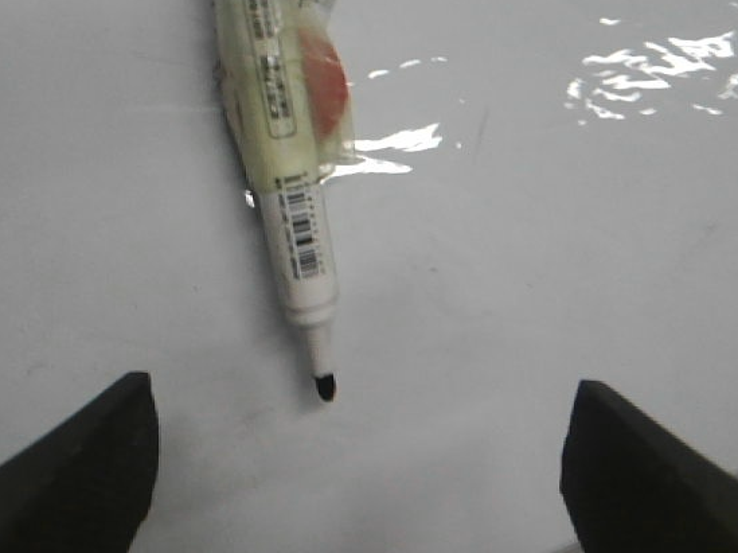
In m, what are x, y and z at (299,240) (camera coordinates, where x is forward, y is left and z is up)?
(0.151, 0.016, 0.008)

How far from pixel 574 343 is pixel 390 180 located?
76 millimetres

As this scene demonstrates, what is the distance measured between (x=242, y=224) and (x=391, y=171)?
0.04 meters

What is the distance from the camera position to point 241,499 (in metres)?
0.18

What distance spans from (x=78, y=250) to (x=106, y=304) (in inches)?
0.58

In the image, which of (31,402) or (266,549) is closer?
(31,402)

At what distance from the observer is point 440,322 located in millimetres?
187

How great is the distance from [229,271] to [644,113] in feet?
0.41

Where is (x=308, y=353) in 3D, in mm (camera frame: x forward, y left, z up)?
(165, 15, -19)

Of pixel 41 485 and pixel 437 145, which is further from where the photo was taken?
pixel 437 145

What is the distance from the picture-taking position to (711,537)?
75 millimetres

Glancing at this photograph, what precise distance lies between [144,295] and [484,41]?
0.11 meters

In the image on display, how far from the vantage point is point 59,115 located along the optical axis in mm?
153

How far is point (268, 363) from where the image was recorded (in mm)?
178

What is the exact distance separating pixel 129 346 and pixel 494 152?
0.11 metres

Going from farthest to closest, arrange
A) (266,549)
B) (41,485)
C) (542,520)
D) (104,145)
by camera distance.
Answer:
(542,520) → (266,549) → (104,145) → (41,485)

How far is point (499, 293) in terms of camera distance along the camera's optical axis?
19.0 cm

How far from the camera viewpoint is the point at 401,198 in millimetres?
177

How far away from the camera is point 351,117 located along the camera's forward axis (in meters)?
0.17

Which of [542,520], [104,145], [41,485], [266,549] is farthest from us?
[542,520]

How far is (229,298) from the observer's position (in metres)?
0.17

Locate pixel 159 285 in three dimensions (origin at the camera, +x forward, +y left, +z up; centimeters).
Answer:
(16.7, 5.3, -0.2)
